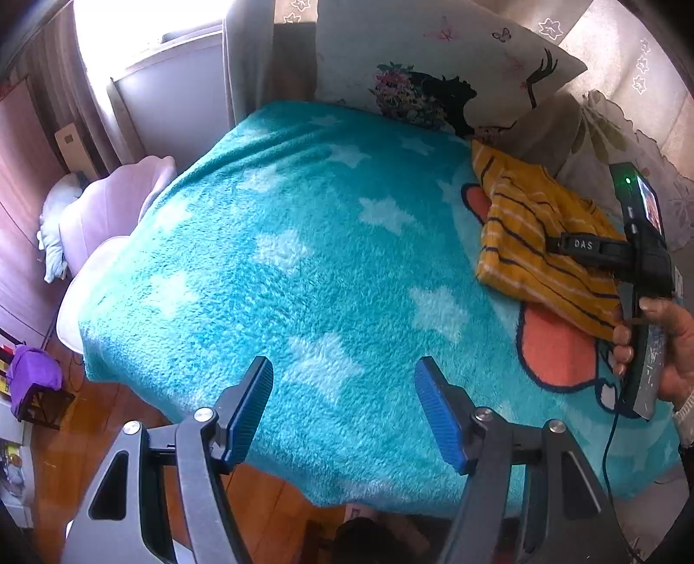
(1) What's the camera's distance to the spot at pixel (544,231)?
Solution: Roughly 240 millimetres.
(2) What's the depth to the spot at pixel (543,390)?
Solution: Roughly 182 millimetres.
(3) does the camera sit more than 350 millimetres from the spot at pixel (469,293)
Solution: No.
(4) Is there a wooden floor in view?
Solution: Yes, there is.
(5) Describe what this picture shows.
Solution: A bed covered with a fluffy star-patterned blanket has a pillow and a striped yellow garment on it, while a hand holds a black device at the right and two gripper jaws reach in from the bottom.
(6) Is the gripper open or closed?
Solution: It is open.
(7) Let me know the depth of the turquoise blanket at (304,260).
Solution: Roughly 235 millimetres.
